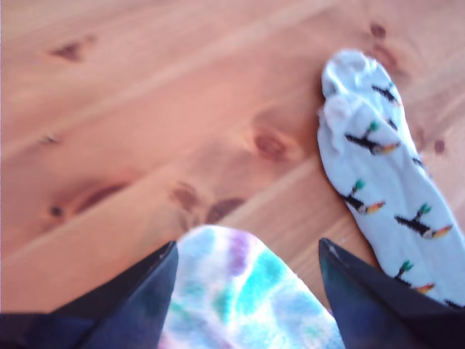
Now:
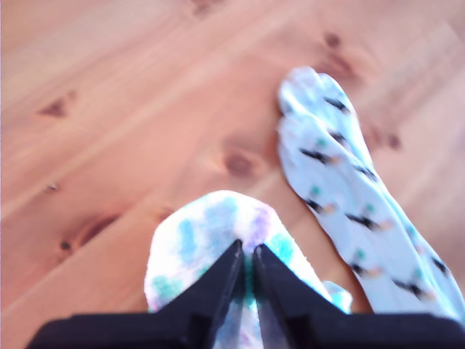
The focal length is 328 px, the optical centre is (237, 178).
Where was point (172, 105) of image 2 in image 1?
[203, 69]
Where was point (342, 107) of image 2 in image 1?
[391, 98]
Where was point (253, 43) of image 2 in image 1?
[296, 20]
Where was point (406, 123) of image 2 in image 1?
[452, 130]
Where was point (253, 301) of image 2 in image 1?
moved
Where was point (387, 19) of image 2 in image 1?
[434, 22]
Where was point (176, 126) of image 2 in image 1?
[205, 92]
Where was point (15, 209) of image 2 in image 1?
[1, 159]
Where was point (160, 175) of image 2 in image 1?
[180, 145]
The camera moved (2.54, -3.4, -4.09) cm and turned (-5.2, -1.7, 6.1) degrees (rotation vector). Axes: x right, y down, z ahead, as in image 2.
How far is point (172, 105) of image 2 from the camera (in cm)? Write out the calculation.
Match in image 1: (203, 69)
Lens distortion: small
Without the rotation = (203, 69) rotated by (5.2, 1.7, -6.1) degrees = (198, 39)
Parallax in y = 39 - 105 = -66 px
Pixels from centre = 39 - 178 = -139 px
Depth = (focal length * move down - pixels from centre * move ahead) / parallax = (328 * (-3.4) - (-139) * (-4.09)) / (-66) = (-1115.2 - 568.51) / (-66) = -1683.71 / (-66) = 25.5 cm
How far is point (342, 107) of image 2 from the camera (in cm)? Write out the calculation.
Match in image 1: (391, 98)
Lens distortion: small
Without the rotation = (391, 98) rotated by (5.2, 1.7, -6.1) degrees = (396, 47)
Parallax in y = 47 - 107 = -60 px
Pixels from centre = 47 - 178 = -131 px
Depth = (focal length * move down - pixels from centre * move ahead) / parallax = (328 * (-3.4) - (-131) * (-4.09)) / (-60) = (-1115.2 - 535.79) / (-60) = -1650.99 / (-60) = 27.5 cm
